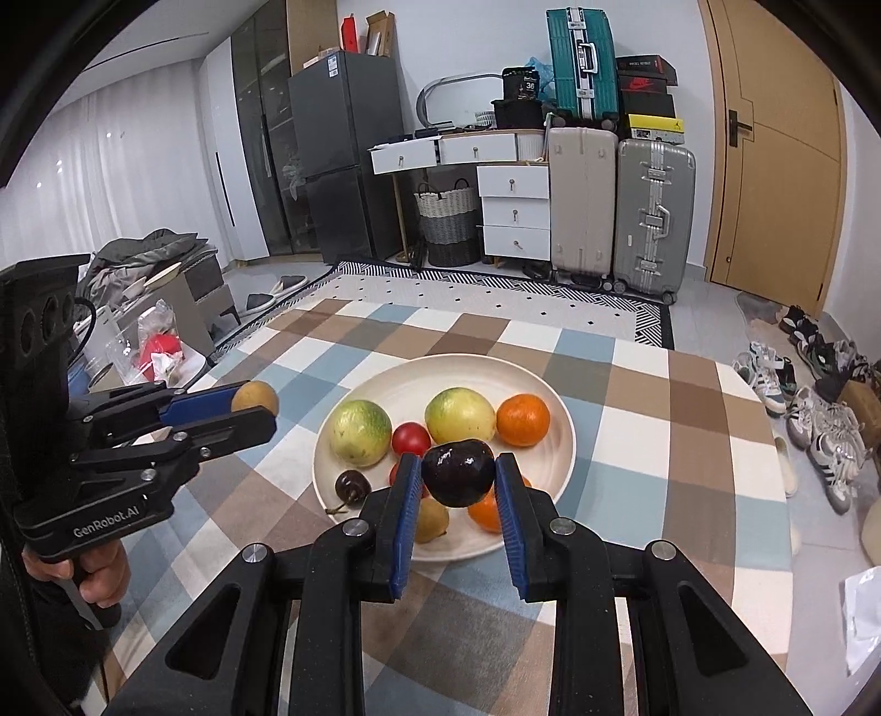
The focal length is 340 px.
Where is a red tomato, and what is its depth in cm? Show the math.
Location: (408, 438)
Edge pixels: (392, 437), (430, 440)
Apparent span = sqrt((430 - 392)^2 + (440 - 437)^2) = 38 px
True span: about 2.8 cm
Distance from the camera = focal length * true span / apparent span = 340 * 2.8 / 38 = 25.1 cm
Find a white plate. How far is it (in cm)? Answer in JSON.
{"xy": [408, 386], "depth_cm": 31.3}
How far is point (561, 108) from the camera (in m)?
1.100
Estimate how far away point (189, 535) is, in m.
0.202
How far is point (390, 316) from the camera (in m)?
0.453
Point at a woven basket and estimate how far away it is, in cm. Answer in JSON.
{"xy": [447, 215], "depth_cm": 164.2}
